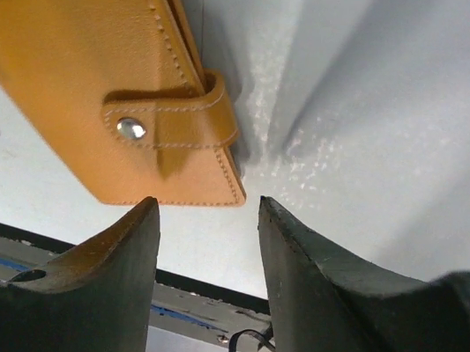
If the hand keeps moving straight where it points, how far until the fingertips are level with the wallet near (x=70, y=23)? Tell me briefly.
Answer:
The approach-axis offset between the TCP and the wallet near (x=70, y=23) is 10 millimeters.
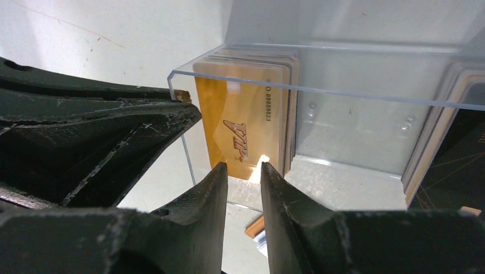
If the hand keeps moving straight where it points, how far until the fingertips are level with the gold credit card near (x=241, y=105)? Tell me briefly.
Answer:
The approach-axis offset between the TCP and the gold credit card near (x=241, y=105) is 25 millimeters.
